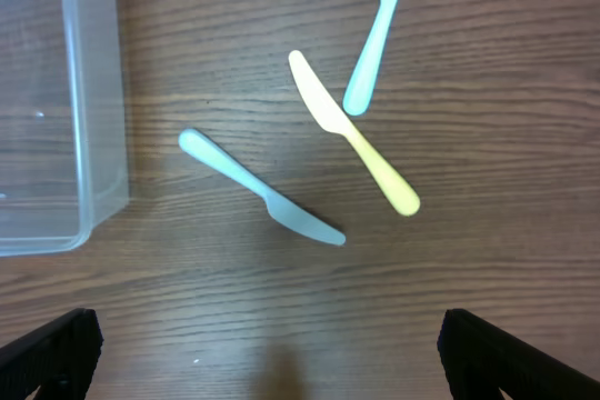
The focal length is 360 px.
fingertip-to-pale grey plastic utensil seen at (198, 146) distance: 24.6cm
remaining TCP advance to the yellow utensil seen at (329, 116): 24.2cm
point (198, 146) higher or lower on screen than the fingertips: Higher
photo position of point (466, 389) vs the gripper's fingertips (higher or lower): Lower
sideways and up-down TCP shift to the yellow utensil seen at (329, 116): Right by 5.5cm and up by 0.6cm
